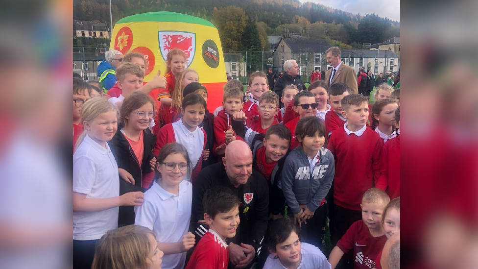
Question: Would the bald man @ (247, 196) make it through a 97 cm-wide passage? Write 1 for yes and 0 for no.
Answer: 1

